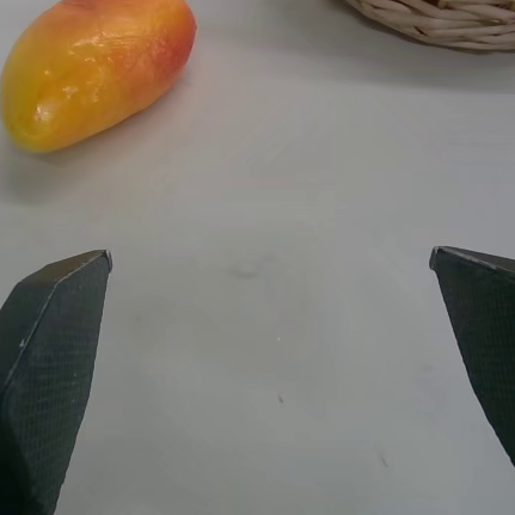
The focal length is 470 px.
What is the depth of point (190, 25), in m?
0.229
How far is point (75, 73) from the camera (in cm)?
19.1
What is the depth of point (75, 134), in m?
0.197
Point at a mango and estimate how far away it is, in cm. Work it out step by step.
Position in the image: (108, 49)
Edge pixels: (62, 0), (124, 118)
Apparent span = √((124 - 62)² + (118 - 0)²) = 133 px
Real span ≈ 6.1 cm
Distance from the camera = focal length · real span / apparent span = 470 · 6.1 / 133 = 21.6 cm
